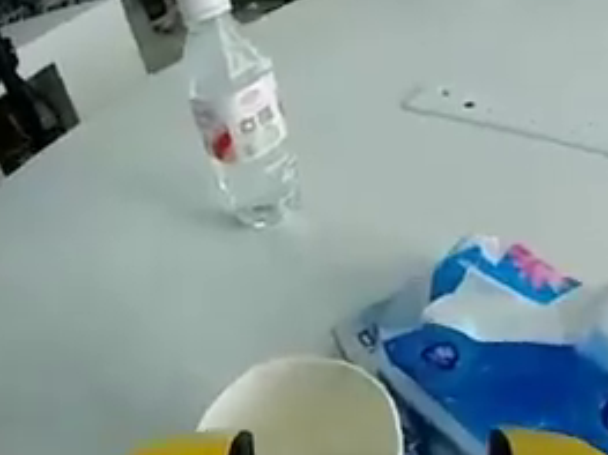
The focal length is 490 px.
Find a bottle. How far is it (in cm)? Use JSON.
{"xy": [234, 86], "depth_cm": 30.1}
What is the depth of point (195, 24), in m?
0.283
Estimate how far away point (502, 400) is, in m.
0.194
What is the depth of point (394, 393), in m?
0.231
